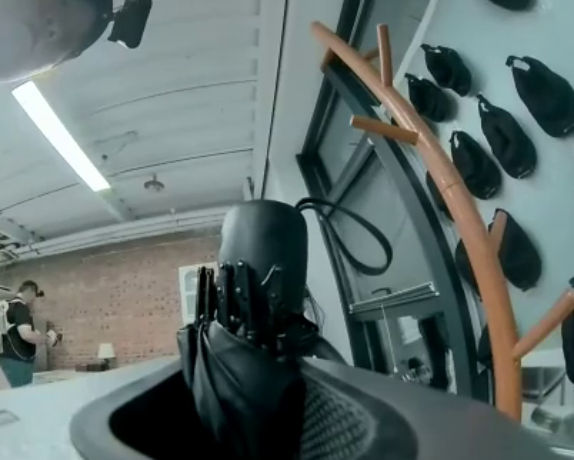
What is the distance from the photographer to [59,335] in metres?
1.77

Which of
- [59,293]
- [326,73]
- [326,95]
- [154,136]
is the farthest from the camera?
[59,293]

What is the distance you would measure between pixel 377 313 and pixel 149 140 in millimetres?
2360

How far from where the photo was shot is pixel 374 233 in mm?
1236

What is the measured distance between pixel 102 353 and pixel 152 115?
9.452 ft

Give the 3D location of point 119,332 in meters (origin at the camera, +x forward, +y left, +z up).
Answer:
(2.032, 2.090, -1.294)

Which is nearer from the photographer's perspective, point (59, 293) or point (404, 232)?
point (404, 232)

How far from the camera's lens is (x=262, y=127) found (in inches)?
75.56

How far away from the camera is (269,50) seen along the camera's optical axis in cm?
131.0

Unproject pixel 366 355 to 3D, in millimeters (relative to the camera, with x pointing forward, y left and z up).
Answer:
(1470, -626, -908)

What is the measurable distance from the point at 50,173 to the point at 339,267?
3048 millimetres

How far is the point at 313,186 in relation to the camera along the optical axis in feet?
6.67

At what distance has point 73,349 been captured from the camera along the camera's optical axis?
175.5 cm

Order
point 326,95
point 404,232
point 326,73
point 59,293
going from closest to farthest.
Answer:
point 404,232
point 326,73
point 326,95
point 59,293

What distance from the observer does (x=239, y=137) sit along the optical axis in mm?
2128

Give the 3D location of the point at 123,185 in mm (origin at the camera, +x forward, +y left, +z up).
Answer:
(2087, 1891, 584)

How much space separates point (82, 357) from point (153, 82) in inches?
131.65

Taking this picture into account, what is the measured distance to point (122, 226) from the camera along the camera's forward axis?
7.465 feet

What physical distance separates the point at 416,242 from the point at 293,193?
120.8 centimetres

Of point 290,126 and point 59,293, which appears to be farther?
point 59,293

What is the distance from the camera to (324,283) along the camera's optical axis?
167.2cm

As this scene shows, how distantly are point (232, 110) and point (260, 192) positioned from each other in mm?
1106
